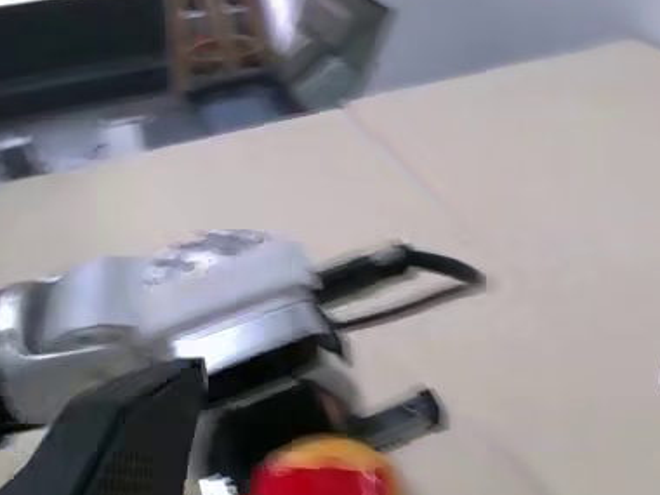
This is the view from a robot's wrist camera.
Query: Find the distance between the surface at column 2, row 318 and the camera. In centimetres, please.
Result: 24.9 cm
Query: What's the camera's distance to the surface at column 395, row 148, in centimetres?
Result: 71.2 cm
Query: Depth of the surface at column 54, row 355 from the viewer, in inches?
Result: 9.6 in
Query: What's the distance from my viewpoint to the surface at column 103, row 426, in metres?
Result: 0.072 m
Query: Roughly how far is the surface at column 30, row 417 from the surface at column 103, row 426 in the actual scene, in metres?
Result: 0.204 m
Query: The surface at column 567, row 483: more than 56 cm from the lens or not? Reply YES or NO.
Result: NO
